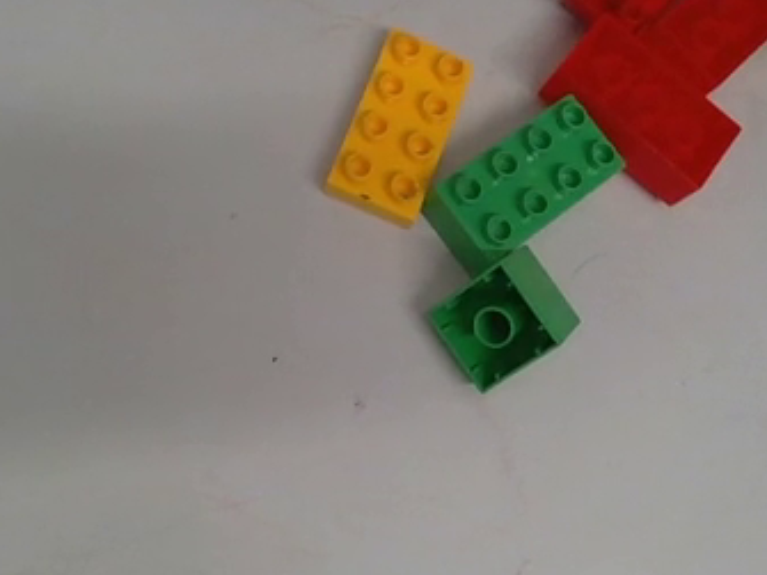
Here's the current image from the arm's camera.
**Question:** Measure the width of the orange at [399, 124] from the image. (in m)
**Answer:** The breadth of the orange at [399, 124] is about 0.033m.

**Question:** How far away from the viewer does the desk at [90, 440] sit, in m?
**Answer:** In camera coordinates, the desk at [90, 440] has a depth of 0.266m.

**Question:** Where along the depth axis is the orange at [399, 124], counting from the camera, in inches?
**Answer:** Seen from the camera, the orange at [399, 124] lies at a depth of 11.8in.

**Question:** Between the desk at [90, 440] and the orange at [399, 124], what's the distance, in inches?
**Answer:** distance from the desk at [90, 440] to the orange at [399, 124] is roughly 5.5in

